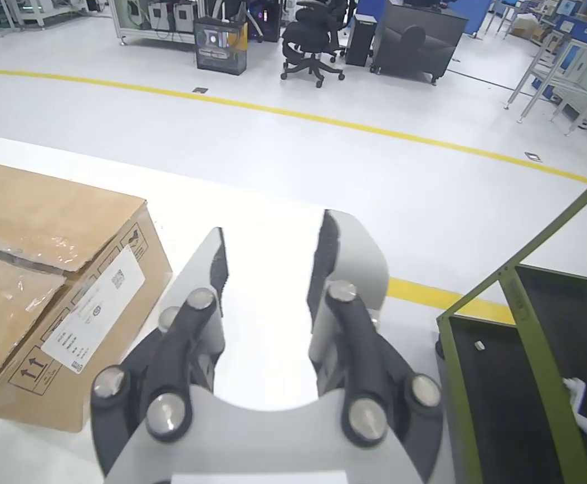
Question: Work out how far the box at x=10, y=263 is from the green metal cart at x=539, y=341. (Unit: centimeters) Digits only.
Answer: 96

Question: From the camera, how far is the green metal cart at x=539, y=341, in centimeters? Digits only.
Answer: 62

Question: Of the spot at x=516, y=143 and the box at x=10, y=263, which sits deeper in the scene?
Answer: spot at x=516, y=143

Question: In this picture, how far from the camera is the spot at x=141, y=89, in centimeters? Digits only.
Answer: 215

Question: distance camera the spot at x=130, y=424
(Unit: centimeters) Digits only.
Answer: 6

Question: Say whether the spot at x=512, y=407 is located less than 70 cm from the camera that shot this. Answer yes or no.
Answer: no

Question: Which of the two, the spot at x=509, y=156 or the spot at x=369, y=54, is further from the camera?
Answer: spot at x=369, y=54

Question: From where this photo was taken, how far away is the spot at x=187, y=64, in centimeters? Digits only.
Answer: 259

